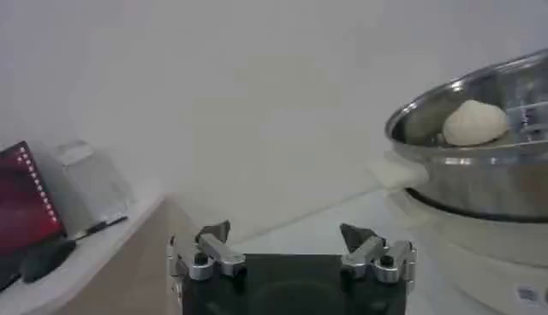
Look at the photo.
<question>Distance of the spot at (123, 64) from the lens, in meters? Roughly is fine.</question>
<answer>0.63 meters</answer>
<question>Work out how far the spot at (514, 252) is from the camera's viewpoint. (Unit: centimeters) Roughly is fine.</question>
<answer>27 centimeters</answer>
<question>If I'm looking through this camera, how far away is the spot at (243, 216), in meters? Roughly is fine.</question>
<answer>0.72 meters</answer>
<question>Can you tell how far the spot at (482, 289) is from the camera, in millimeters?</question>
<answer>320 millimeters</answer>
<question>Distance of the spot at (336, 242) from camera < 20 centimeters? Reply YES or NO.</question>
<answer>NO</answer>
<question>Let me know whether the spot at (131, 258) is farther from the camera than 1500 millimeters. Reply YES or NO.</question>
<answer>NO</answer>
